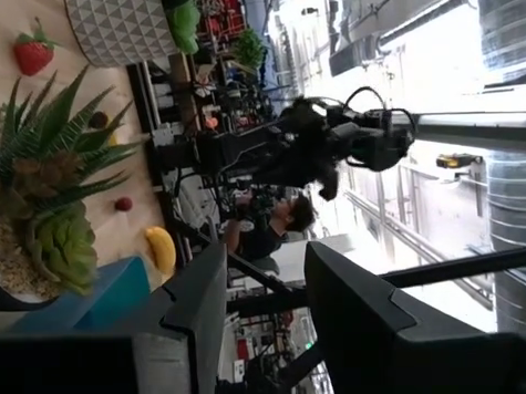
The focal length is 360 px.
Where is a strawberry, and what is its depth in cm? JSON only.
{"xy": [33, 49], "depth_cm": 33.8}
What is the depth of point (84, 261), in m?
0.240
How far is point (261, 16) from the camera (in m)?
4.350
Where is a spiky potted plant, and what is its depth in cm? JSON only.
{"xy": [4, 251], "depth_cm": 19.6}
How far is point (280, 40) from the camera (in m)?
4.372
